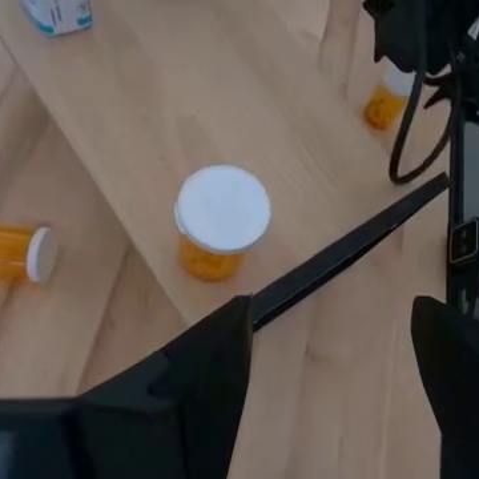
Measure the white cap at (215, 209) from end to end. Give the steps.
Actual size ≈ 4.4 cm
Endpoints: (176, 209), (269, 209)
Size in pixels = 269 − 176 = 93 px
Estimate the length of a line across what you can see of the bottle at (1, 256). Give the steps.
Actual size ≈ 4.2 cm
Endpoints: (0, 277), (4, 225)
Size in pixels = √((4 − 0)² + (277 − 225)²) = 52 px
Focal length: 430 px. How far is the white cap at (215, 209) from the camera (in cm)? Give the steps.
Distance = focal length × actual size ÷ size in pixels = 430 × 4.4 ÷ 93 = 20.3 cm
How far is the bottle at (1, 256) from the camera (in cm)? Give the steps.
Distance = focal length × actual size ÷ size in pixels = 430 × 4.2 ÷ 52 = 34.7 cm
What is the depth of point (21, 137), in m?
0.410
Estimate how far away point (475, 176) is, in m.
1.665
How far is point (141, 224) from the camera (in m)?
0.262
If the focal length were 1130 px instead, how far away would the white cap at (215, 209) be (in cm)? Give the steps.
Distance = focal length × actual size ÷ size in pixels = 1130 × 4.4 ÷ 93 = 53.5 cm
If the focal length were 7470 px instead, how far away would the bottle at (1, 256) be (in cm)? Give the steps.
Distance = focal length × actual size ÷ size in pixels = 7470 × 4.2 ÷ 52 = 603.3 cm
